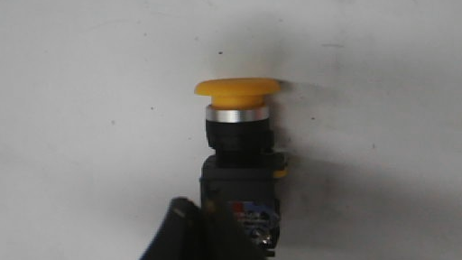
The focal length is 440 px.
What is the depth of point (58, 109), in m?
0.237
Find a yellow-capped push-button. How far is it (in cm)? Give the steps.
Location: (233, 94)
Endpoints: (203, 95), (277, 92)
Span in the image = √((277 - 203)² + (95 - 92)²) = 74 px
Actual span ≈ 3.3 cm
Depth = focal length × actual span / span in the image = 440 × 3.3 / 74 = 19.6 cm
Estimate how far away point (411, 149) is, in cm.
20.8
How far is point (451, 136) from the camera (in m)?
0.204
